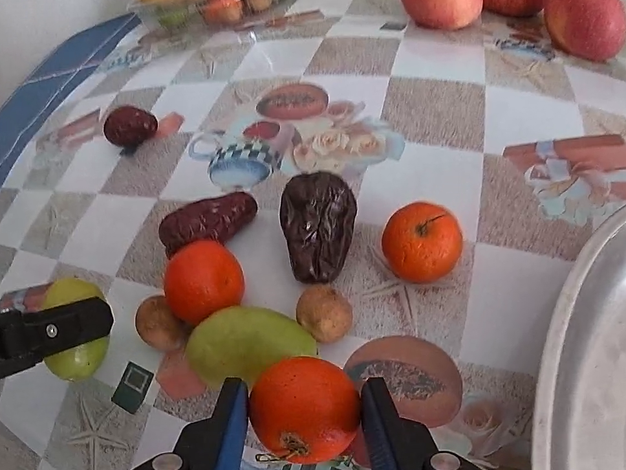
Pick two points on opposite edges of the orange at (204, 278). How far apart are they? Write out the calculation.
Actual size ~ 3.7 cm
Opposite edges: (165, 297), (237, 262)
Apparent size = sqrt((237 - 165)**2 + (297 - 262)**2) = 80 px
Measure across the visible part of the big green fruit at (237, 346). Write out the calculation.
Actual size ~ 4.6 cm
Opposite edges: (192, 368), (294, 320)
Apparent size = sqrt((294 - 192)**2 + (368 - 320)**2) = 113 px
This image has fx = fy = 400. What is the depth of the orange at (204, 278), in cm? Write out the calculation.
Distance = focal length * actual size / apparent size = 400 * 3.7 / 80 = 18.5 cm
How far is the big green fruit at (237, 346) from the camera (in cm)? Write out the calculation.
Distance = focal length * actual size / apparent size = 400 * 4.6 / 113 = 16.3 cm
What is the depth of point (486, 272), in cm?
17.4
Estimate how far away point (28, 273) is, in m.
0.25
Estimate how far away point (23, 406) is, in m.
0.20
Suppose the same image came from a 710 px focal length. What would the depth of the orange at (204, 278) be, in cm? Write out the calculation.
Distance = focal length * actual size / apparent size = 710 * 3.7 / 80 = 32.8 cm
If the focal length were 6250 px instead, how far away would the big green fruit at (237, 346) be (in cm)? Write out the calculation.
Distance = focal length * actual size / apparent size = 6250 * 4.6 / 113 = 254.4 cm
